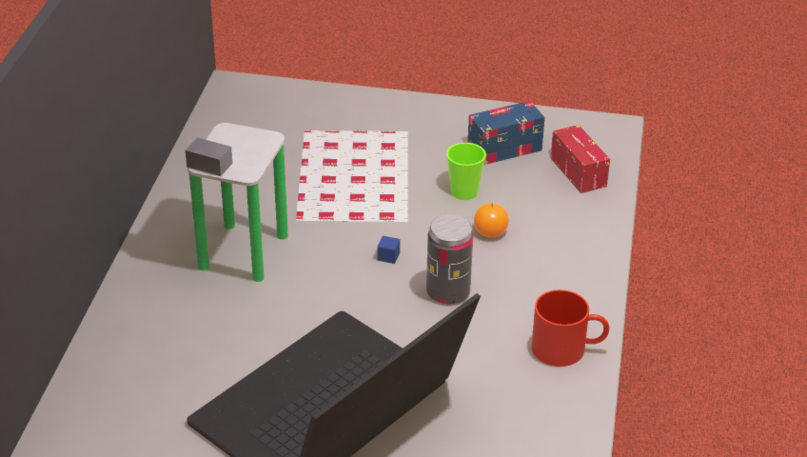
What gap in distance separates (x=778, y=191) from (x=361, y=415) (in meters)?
2.011

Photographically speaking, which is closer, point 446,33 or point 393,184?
point 393,184

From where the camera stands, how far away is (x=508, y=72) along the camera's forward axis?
4.325 m

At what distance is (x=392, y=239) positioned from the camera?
2.679 m

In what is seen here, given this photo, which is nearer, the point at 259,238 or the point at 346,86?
the point at 259,238

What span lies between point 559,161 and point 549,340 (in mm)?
563

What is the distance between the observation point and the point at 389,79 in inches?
168.88

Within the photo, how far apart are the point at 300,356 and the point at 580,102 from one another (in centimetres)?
195.3

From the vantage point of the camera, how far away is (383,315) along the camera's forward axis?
2568 millimetres

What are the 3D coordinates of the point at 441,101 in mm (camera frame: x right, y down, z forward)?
(79, -266, 3095)

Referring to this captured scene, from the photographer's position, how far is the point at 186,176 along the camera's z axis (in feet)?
9.444

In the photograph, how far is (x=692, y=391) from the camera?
3299 millimetres

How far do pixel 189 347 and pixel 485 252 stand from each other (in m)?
0.574

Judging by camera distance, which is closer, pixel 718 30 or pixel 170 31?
pixel 170 31

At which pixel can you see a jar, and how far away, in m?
(449,259), 2.522 m

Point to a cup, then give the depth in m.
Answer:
(465,169), 2.772 m

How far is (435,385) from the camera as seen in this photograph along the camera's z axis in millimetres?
2408

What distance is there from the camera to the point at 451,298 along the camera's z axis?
2.578m

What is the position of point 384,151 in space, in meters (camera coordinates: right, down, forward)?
(-0.037, -0.153, 2.950)
